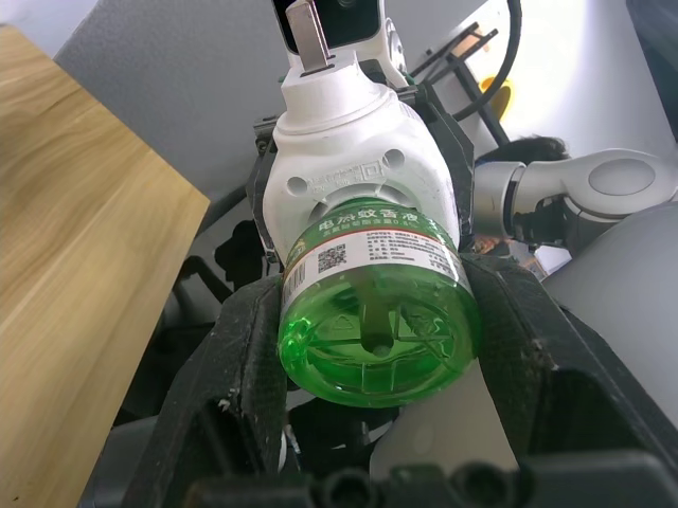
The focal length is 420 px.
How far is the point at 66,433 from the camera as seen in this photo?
256 mm

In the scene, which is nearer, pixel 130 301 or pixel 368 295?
pixel 368 295

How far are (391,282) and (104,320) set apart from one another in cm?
30.7

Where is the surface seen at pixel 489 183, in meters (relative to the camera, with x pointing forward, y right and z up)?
(0.332, 0.119, 0.055)

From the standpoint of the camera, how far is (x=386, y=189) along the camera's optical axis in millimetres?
109

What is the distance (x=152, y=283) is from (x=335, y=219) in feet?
1.081

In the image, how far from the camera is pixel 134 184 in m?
0.423

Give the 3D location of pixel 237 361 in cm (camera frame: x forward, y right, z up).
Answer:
(6.6, -1.6, -1.7)

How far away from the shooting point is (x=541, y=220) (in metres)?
0.316

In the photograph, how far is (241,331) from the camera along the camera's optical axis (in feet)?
0.242

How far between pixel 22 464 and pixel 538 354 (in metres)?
0.282

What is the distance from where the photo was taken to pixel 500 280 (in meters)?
0.078

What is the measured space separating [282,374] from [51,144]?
1.267 ft

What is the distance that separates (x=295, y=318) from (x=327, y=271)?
0.011m

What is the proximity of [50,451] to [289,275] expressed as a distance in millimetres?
248

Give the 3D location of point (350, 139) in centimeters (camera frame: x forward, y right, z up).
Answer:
(10.5, 0.3, 2.8)

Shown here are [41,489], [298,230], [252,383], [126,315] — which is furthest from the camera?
[126,315]

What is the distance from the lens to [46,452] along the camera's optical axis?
24.2 centimetres

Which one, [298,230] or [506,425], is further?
[298,230]

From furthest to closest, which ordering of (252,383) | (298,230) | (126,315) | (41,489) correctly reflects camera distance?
(126,315), (41,489), (298,230), (252,383)

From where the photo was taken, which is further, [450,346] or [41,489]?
[41,489]

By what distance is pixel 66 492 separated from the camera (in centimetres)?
24.1

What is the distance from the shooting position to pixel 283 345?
0.081m
